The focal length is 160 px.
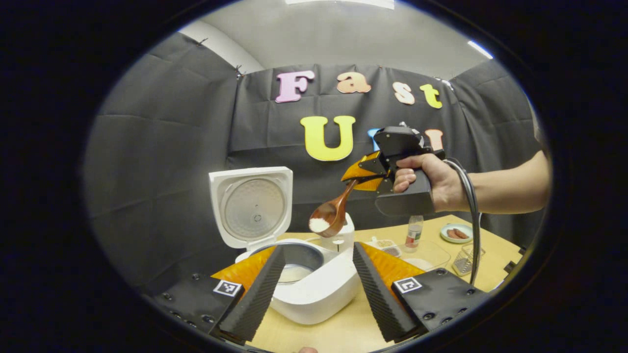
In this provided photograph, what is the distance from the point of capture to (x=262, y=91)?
958 millimetres

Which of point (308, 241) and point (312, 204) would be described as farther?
point (312, 204)

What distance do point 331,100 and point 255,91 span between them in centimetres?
58.0

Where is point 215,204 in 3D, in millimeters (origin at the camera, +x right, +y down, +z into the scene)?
(-239, 68, 319)

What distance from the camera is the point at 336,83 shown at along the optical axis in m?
0.946

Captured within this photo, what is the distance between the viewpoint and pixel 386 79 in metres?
0.908

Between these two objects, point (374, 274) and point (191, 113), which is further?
point (191, 113)

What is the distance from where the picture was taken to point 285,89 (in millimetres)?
958

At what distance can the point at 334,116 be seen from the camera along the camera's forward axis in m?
0.964

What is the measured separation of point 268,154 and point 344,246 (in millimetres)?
768

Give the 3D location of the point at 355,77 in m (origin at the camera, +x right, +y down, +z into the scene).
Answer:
(0.311, -0.882, 0.933)

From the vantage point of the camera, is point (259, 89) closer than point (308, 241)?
No

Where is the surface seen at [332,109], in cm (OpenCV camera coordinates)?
(11.9, -53.6, 96.1)

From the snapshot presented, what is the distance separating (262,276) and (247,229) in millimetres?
387

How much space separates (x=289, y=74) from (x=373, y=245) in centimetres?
140.3

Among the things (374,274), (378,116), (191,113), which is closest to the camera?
(374,274)

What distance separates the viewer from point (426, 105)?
35.65 inches

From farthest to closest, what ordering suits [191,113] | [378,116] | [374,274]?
[378,116] > [191,113] > [374,274]

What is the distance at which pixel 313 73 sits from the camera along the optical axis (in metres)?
0.944

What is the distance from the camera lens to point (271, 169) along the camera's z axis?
42.2 centimetres

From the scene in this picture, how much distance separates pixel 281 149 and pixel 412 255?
0.970m

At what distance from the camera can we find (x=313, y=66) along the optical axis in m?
0.945

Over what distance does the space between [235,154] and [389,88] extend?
1.279m
